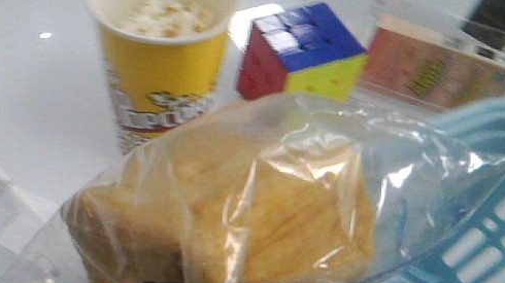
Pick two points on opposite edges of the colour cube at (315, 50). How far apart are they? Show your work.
Actual size ≈ 12.2 cm
Edge pixels: (244, 51), (365, 50)
Size in pixels = sqrt((365 - 244)^2 + (51 - 50)^2) = 121 px
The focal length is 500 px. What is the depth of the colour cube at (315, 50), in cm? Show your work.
Distance from the camera = focal length * actual size / size in pixels = 500 * 12.2 / 121 = 50.4 cm
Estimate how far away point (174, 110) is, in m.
0.43
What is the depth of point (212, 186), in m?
0.13
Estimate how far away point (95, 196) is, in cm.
14.8
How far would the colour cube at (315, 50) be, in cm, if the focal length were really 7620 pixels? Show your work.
Distance from the camera = focal length * actual size / size in pixels = 7620 * 12.2 / 121 = 768.3 cm
